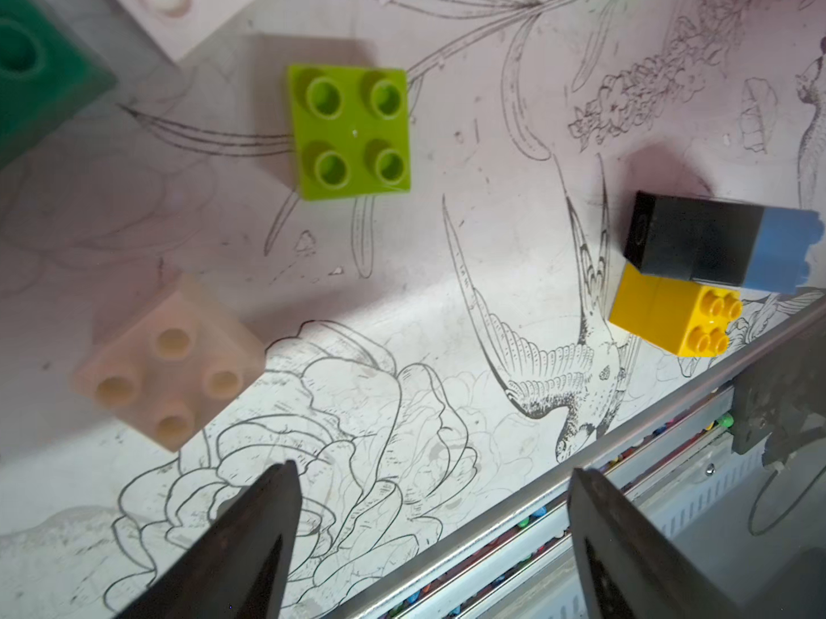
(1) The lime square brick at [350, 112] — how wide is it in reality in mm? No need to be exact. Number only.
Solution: 31
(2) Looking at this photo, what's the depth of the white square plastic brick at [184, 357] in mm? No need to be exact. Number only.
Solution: 99
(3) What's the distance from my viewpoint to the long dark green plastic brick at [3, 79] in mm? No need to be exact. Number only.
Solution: 72
